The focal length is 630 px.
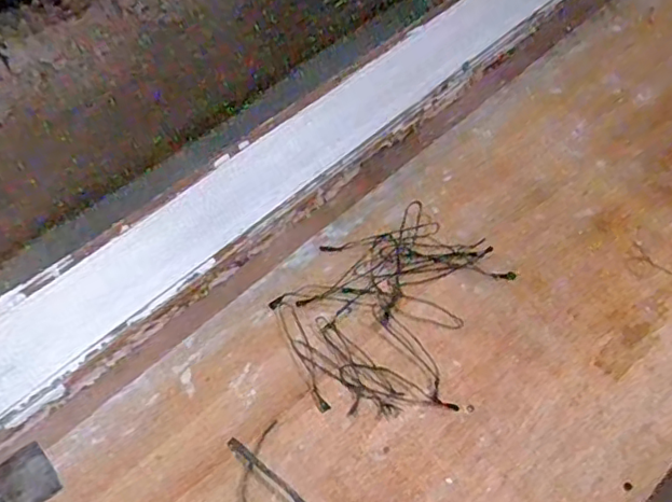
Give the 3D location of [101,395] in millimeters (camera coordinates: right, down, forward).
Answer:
(-228, 144, 634)

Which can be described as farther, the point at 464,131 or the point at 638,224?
the point at 464,131

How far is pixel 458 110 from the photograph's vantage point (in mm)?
813

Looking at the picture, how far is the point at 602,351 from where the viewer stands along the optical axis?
24.07 inches

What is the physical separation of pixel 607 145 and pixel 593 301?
9.78 inches

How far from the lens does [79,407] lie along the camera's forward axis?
62.6 cm

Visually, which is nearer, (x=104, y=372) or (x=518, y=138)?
(x=104, y=372)

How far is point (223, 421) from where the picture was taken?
1.961 ft

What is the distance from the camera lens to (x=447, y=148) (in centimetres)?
79.6

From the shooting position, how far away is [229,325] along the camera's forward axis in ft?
2.183

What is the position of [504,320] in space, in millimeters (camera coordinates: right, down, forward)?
(177, 73, 643)

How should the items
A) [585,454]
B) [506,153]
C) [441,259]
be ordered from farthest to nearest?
[506,153] > [441,259] > [585,454]

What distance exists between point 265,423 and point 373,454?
0.352 feet

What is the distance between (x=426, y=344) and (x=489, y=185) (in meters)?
0.227

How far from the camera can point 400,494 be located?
54.3cm

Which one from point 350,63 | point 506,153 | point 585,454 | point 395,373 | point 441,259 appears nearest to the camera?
point 585,454

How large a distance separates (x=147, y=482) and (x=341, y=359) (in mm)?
211

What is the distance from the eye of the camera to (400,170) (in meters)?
0.780

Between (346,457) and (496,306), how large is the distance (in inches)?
8.80

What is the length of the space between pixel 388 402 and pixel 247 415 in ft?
0.445

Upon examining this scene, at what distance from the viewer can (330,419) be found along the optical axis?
59.3 centimetres

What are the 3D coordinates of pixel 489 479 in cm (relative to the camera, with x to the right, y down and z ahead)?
(13.9, 20.7, 54.3)

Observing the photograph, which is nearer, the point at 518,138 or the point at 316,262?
the point at 316,262
